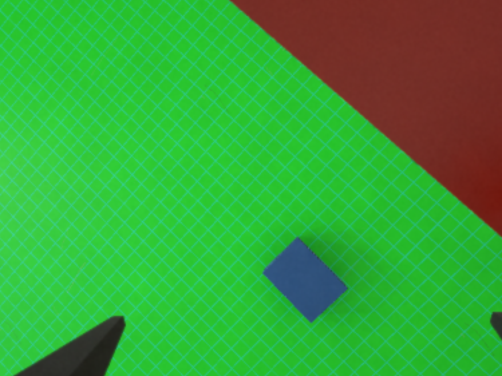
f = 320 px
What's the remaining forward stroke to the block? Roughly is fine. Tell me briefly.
15 centimetres from the fingertips.
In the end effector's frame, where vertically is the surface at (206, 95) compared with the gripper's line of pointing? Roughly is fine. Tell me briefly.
Roughly 5 centimetres up.
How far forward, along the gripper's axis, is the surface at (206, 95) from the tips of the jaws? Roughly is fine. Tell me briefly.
The surface at (206, 95): 24 centimetres.
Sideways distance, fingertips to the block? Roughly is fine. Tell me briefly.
From here, 2 centimetres right.
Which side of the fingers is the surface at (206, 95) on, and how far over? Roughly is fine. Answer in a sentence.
It comes to 7 centimetres left.
